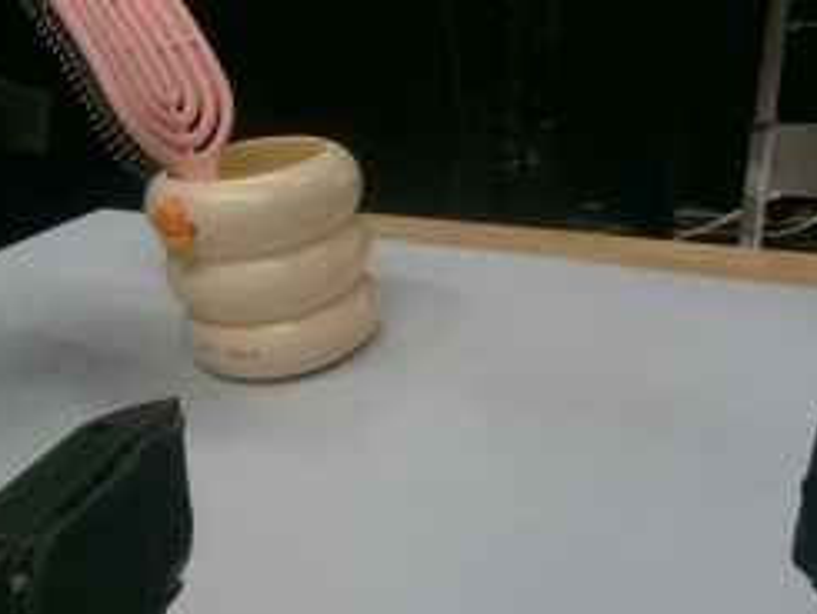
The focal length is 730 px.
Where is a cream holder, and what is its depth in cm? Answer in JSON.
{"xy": [261, 228], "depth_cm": 31.3}
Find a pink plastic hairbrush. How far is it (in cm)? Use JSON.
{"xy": [131, 48], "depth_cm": 31.6}
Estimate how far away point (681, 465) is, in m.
0.270
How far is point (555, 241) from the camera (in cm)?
51.9
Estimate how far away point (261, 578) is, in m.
0.247
